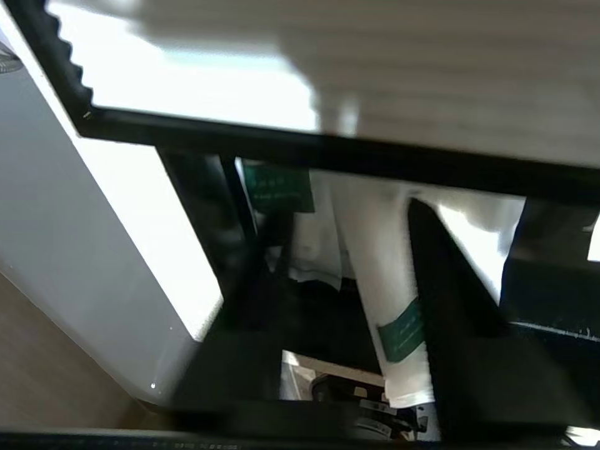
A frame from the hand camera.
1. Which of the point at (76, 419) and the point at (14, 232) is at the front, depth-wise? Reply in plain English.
Looks like the point at (14, 232).
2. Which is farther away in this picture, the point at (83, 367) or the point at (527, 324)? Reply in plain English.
The point at (83, 367) is farther.
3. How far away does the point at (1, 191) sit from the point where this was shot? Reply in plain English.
I'd estimate 84.9cm.
